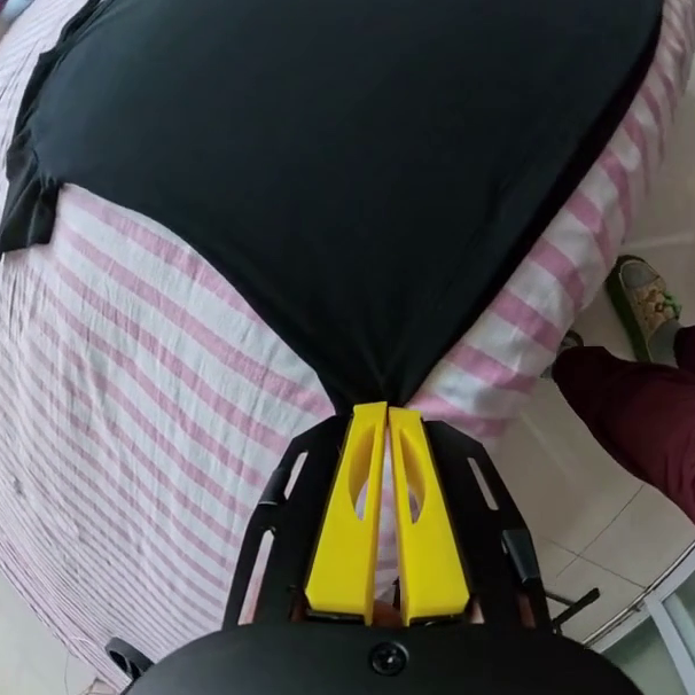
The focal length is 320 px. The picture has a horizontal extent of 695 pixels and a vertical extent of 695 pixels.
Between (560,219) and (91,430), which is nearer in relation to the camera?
(560,219)

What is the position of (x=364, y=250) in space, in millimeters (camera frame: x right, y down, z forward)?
(10, -61, 201)

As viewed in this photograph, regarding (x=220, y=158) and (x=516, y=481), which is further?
(x=516, y=481)

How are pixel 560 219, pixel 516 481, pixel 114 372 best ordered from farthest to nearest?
pixel 516 481 → pixel 114 372 → pixel 560 219

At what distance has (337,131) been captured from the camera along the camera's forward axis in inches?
7.64

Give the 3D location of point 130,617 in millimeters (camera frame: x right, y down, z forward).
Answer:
(-440, 479, 391)

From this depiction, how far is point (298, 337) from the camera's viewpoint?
221 mm

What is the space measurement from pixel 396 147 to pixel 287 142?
0.07 m

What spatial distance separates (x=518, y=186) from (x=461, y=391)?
0.445 feet

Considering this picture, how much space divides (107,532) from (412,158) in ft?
1.89

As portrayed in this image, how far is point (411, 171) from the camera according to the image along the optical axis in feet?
0.61

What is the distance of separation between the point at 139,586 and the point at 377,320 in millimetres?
533

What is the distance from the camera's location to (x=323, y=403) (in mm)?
225

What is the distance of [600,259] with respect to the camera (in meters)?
0.18

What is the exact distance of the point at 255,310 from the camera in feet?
0.76

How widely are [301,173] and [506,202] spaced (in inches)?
5.16

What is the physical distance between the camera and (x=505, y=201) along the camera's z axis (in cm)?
17.4

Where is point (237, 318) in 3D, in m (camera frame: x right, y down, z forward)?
(-0.081, -0.024, 0.237)

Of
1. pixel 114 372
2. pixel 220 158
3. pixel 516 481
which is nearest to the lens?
pixel 220 158

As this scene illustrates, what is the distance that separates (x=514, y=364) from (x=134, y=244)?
1.081ft

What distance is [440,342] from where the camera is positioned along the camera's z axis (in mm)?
197

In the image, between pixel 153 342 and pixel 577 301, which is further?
pixel 153 342

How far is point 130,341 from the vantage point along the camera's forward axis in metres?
0.28
